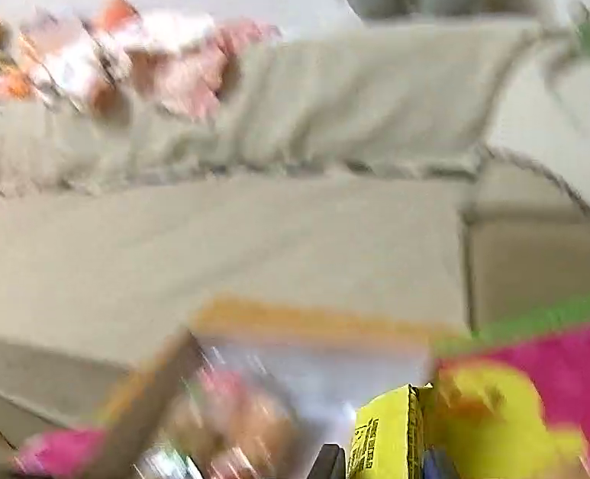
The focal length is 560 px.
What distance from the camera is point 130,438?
35.4 centimetres

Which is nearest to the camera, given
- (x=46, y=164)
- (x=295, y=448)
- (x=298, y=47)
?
(x=295, y=448)

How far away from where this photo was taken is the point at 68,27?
1.513 meters

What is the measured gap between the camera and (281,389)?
39.2 cm

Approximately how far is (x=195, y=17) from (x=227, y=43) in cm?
12.8

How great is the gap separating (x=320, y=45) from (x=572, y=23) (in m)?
0.507

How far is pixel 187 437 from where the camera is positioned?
352 mm

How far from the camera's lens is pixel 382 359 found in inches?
14.57

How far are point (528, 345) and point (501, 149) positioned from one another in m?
0.186

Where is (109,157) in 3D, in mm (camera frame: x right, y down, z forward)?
(-474, -217, 1394)

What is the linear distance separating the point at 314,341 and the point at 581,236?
0.695 feet

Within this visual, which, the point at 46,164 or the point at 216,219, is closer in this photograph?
the point at 216,219

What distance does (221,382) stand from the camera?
39.1 centimetres

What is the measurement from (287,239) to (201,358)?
0.436 meters

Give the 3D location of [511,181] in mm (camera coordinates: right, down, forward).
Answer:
(172, -51, 437)

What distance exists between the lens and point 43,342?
2.618 ft

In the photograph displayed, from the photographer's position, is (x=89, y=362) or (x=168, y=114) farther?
(x=168, y=114)

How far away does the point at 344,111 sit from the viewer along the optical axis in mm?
1072

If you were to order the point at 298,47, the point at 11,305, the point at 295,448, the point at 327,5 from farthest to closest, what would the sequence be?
the point at 327,5, the point at 298,47, the point at 11,305, the point at 295,448

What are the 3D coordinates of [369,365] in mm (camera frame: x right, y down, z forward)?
(50, 85, 377)

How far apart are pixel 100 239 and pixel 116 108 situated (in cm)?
44.8

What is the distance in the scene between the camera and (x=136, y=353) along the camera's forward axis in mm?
708

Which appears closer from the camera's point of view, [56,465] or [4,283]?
[56,465]
